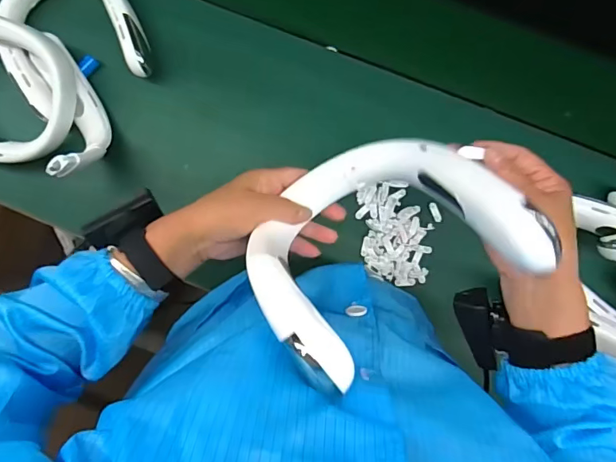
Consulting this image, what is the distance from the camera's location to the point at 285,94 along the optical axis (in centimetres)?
67.9

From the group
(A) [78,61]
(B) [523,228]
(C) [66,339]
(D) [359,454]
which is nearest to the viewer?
(D) [359,454]

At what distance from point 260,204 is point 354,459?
0.23m

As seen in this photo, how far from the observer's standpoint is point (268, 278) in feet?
1.14

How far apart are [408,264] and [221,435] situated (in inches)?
18.19

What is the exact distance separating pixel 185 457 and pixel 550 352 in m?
0.30

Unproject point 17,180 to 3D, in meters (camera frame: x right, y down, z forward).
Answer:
(-0.419, -0.073, 0.637)

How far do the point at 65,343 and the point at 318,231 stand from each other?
0.24 metres

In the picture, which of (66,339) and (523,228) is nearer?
(523,228)

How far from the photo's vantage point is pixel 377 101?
2.200ft

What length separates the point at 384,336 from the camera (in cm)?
40.0

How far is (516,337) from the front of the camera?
40.4cm

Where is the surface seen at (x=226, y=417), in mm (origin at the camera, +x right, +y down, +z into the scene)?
(-44, 99, 251)

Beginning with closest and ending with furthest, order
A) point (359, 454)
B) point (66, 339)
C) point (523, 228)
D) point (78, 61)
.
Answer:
1. point (359, 454)
2. point (523, 228)
3. point (66, 339)
4. point (78, 61)

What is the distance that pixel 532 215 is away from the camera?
302mm

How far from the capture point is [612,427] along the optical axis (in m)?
0.36

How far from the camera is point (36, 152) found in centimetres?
61.2

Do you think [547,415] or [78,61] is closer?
[547,415]

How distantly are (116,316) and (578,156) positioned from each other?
2.232ft

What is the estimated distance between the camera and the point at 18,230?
1.04 metres

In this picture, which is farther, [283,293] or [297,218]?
[297,218]

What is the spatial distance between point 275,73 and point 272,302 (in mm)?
453

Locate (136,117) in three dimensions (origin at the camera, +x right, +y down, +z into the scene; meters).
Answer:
(-0.256, -0.170, 0.657)
